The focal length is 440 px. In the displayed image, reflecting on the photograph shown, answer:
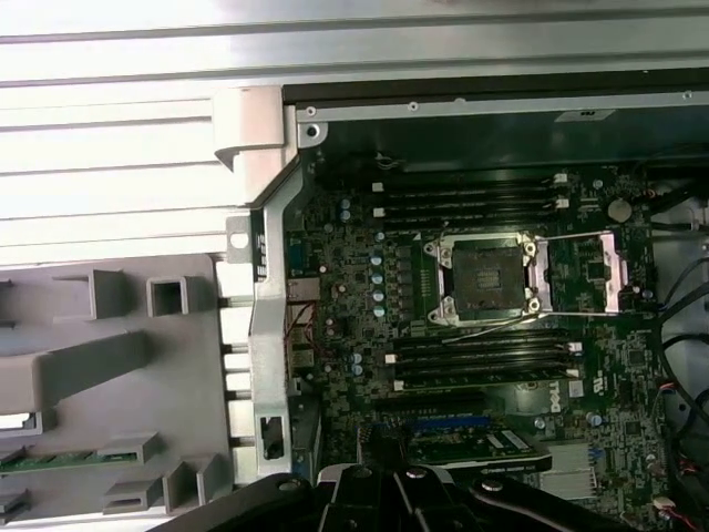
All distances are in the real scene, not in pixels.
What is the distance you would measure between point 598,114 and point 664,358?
235 millimetres

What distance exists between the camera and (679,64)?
0.378 metres

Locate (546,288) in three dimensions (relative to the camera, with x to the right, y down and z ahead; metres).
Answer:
(0.155, 0.013, 0.351)

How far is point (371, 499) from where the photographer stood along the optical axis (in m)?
0.101

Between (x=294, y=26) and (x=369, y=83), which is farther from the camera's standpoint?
(x=294, y=26)

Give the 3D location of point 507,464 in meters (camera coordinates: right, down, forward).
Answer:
(0.102, 0.127, 0.287)

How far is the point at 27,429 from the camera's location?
350 millimetres

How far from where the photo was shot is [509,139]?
0.277 meters

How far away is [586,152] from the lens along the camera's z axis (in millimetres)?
327

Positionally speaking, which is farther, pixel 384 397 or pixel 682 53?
pixel 682 53

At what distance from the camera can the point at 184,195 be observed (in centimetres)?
37.7

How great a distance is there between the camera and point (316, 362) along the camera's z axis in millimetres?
354

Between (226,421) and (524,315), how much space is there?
26.4 cm

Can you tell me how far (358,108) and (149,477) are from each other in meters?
0.340

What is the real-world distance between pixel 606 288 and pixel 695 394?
16.0 centimetres

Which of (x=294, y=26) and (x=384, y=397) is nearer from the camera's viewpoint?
(x=384, y=397)

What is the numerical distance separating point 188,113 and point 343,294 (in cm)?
20.7

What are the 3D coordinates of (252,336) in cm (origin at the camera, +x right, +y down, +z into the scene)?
(-4.8, 3.0, 20.7)

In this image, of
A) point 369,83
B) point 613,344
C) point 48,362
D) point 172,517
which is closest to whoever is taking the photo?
point 369,83

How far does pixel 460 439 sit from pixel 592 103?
23.5 centimetres

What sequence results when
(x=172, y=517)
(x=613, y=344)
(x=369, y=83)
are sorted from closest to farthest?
(x=369, y=83) → (x=172, y=517) → (x=613, y=344)

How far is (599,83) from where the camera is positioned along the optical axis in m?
0.212

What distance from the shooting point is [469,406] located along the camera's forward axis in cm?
35.9
